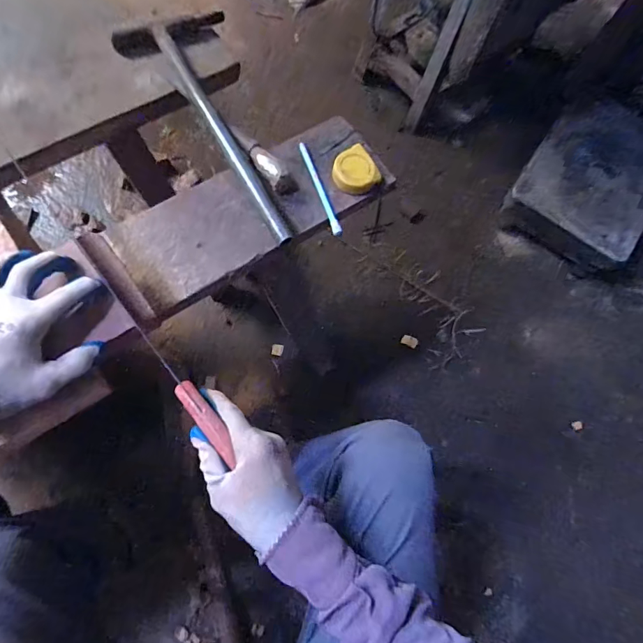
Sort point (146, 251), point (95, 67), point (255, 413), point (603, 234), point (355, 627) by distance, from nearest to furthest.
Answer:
point (355, 627) < point (146, 251) < point (95, 67) < point (255, 413) < point (603, 234)

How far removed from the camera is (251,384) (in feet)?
3.332

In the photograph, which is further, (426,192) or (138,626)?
(426,192)

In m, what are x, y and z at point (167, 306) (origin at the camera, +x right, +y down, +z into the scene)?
(-0.185, -0.015, 0.520)

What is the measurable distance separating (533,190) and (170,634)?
1301 millimetres

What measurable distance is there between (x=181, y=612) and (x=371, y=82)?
1395 millimetres

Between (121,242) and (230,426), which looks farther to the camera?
(121,242)

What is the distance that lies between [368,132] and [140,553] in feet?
4.086

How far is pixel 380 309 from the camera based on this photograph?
3.572 feet

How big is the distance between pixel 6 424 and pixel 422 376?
0.871 m

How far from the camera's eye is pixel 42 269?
416 mm

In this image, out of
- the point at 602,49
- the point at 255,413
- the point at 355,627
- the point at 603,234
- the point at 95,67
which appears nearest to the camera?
the point at 355,627

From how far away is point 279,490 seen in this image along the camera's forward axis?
364 mm

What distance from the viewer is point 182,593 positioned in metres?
0.796

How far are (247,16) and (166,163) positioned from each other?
1.837 feet

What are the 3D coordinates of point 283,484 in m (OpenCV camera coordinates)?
(-0.033, 0.144, 0.369)

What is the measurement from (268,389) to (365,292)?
0.337 metres

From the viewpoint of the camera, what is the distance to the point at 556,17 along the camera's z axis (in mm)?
1312

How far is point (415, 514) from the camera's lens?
17.68 inches

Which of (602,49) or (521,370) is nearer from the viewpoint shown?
(521,370)

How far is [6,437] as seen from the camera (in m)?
0.412

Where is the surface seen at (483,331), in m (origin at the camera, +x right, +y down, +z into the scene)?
(0.387, 0.031, 1.062)

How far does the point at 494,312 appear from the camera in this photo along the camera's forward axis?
119.0 cm
